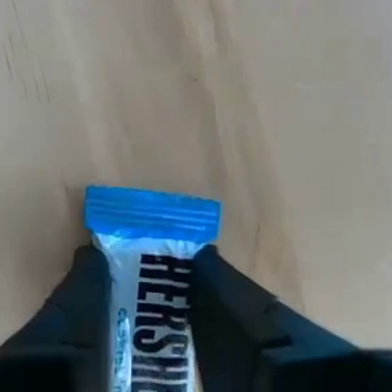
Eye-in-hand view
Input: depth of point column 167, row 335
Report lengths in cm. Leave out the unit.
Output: 9.3
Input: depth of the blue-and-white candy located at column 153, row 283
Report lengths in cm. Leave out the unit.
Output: 9.2
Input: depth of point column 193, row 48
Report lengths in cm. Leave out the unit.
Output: 9.4
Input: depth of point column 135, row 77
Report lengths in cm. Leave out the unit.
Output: 9.3
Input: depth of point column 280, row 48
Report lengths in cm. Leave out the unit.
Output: 9.6
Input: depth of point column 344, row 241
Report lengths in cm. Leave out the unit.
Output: 10.6
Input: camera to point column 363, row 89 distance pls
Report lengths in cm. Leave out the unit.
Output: 10.0
